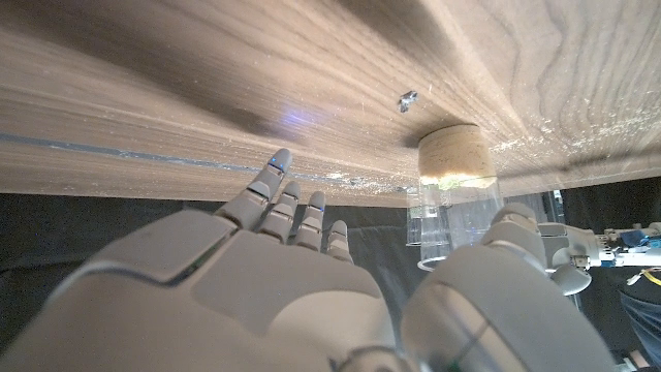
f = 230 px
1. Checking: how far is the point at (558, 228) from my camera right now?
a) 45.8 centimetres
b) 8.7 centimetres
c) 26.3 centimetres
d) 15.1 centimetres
a
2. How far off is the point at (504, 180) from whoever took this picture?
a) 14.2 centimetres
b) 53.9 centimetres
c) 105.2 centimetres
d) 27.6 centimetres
b
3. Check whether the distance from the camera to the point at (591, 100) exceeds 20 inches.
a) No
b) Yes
a
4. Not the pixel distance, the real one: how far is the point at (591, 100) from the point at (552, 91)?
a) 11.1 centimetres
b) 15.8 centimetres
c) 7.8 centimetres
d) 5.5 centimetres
d
